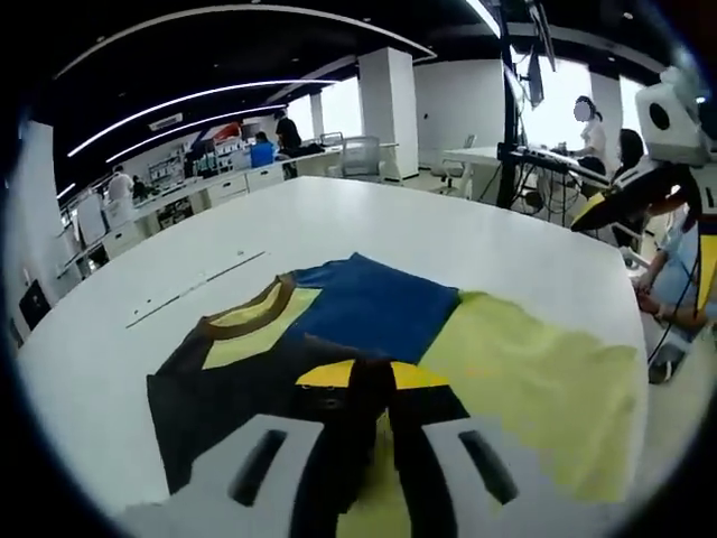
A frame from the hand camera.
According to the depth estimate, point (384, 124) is 3.8 m from the camera.
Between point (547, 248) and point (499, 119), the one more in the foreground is point (547, 248).
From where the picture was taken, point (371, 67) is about 3.3 m away.
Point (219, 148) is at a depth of 4.4 m.
